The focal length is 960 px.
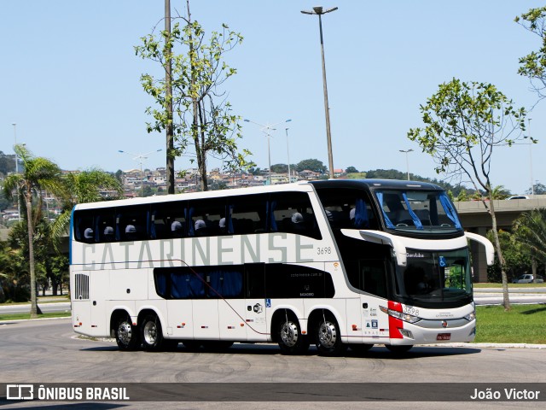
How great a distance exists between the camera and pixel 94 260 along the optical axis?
96.5 ft

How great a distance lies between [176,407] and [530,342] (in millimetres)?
12422

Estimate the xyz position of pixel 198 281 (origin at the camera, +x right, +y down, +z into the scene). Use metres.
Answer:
(-2.05, 2.10, 26.45)

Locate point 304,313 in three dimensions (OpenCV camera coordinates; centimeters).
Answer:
(79, 269, 2378)

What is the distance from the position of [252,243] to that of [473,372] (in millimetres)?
8401

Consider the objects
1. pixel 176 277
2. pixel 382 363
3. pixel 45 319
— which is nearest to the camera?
pixel 382 363

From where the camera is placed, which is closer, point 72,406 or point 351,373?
point 72,406

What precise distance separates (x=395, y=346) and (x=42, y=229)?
4820 cm

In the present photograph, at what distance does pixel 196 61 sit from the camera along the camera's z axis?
3350cm

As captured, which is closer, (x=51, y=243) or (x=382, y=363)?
(x=382, y=363)

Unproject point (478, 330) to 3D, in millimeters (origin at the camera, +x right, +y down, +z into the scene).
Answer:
(6178, 3789, 28938)

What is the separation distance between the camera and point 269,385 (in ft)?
56.2

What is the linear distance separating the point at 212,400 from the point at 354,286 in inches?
325

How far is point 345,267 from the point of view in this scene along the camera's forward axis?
75.3ft

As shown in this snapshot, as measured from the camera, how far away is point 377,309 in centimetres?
2222

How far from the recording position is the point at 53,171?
5334cm

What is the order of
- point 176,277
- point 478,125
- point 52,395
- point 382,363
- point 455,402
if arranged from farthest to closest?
point 478,125 > point 176,277 > point 382,363 > point 52,395 > point 455,402

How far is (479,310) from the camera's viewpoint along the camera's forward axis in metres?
42.2

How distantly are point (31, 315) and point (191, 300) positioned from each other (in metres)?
31.4

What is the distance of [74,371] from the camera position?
71.3 feet

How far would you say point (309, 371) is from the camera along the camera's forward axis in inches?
768

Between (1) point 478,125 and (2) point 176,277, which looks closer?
(2) point 176,277

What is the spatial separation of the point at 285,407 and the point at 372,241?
8.87m
